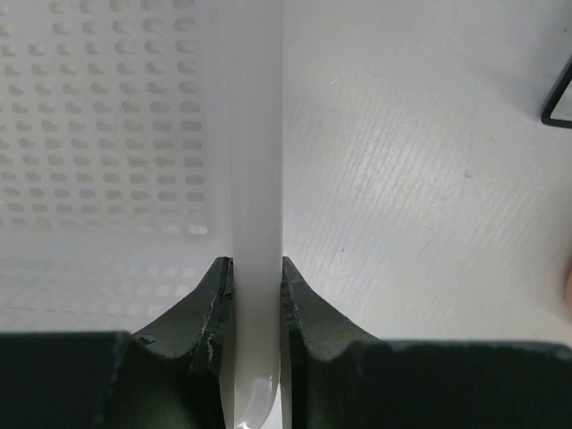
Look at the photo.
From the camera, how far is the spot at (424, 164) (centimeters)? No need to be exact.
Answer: Approx. 24 cm
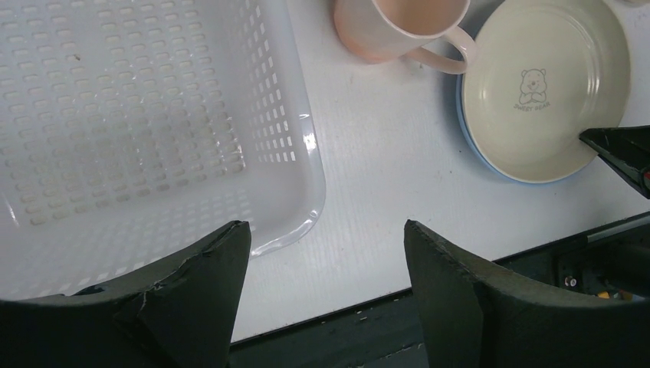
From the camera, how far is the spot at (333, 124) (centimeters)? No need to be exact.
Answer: Approx. 32 cm
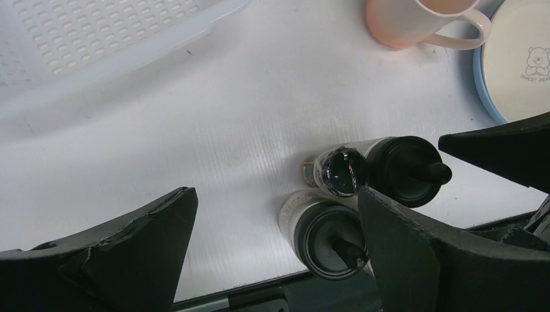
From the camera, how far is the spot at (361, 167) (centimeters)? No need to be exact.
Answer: Approx. 23 cm
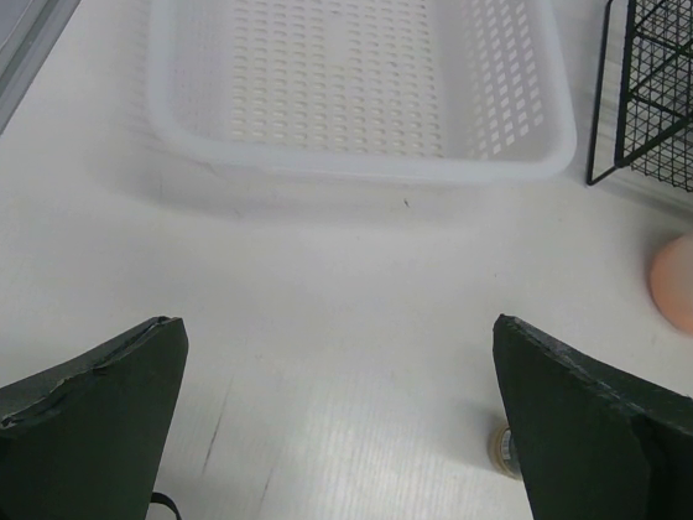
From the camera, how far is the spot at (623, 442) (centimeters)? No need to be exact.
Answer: Approx. 8 cm
